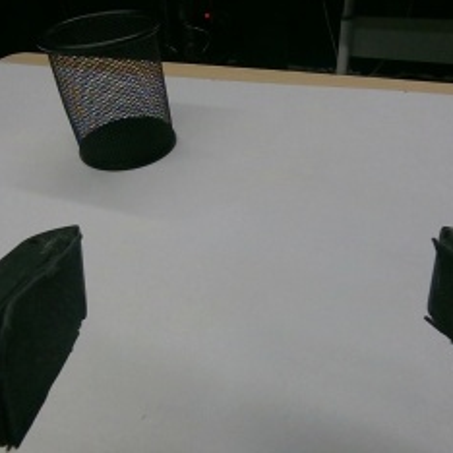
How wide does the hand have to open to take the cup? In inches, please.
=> 2.9 inches
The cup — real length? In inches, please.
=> 4.9 inches
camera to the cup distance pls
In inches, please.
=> 10.7 inches
